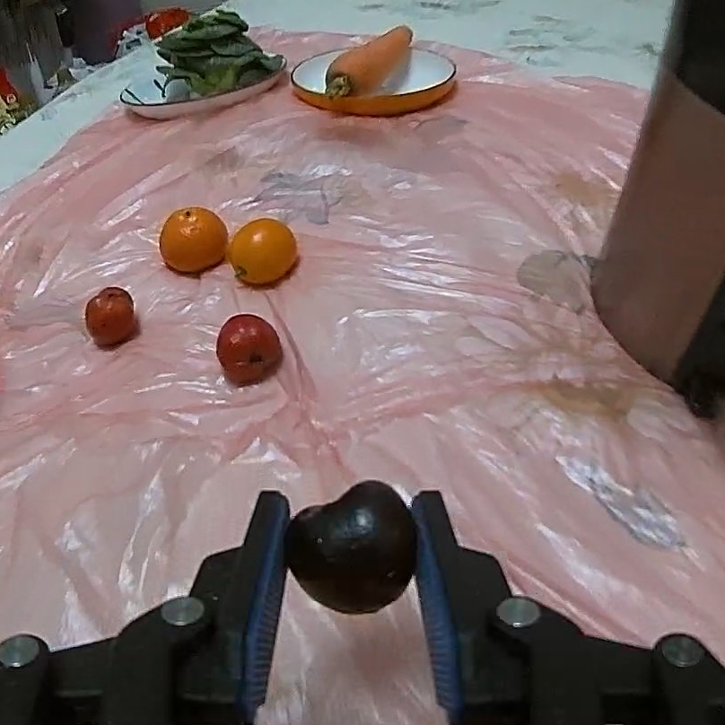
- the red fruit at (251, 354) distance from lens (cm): 27
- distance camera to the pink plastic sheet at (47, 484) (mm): 232
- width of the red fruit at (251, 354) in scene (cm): 3
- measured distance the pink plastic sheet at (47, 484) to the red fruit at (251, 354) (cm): 12
